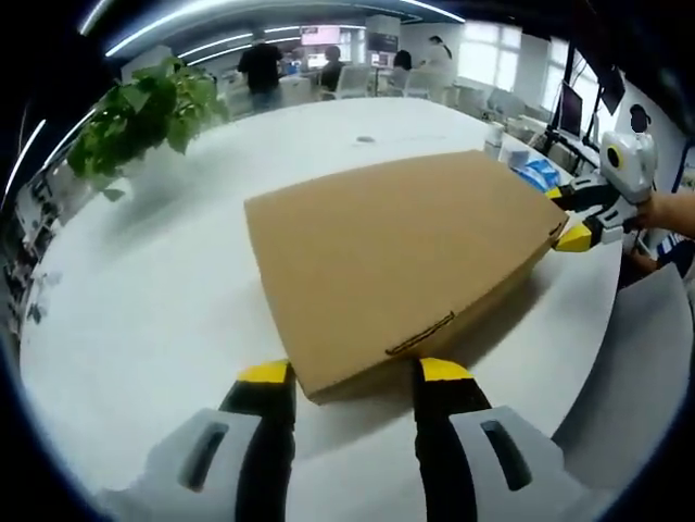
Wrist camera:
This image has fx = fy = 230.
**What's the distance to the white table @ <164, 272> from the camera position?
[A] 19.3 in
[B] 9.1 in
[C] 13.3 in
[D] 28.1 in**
[B]

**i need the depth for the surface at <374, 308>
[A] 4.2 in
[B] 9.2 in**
[A]

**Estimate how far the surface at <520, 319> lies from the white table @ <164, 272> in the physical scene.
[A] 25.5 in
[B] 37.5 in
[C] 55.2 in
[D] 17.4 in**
[D]

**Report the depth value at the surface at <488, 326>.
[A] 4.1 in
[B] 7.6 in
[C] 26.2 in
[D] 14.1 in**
[B]

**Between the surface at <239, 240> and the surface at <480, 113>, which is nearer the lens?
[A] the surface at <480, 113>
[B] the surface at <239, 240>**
[B]

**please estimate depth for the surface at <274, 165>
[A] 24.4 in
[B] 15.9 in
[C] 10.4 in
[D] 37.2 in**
[B]

